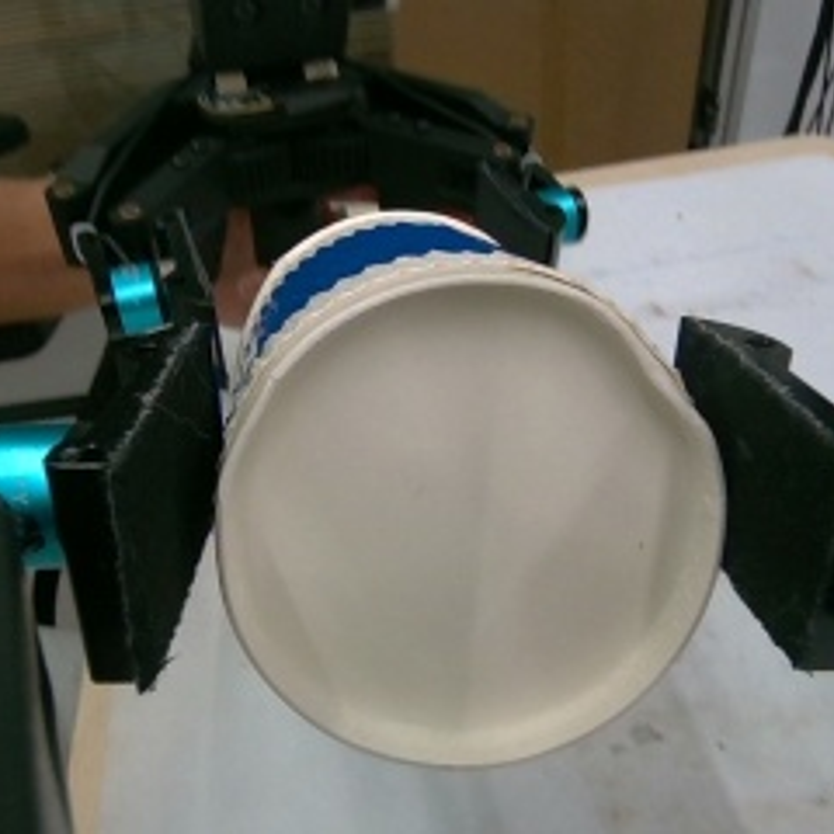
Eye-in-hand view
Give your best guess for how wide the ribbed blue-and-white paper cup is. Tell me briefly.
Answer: Maybe 5.6 cm.
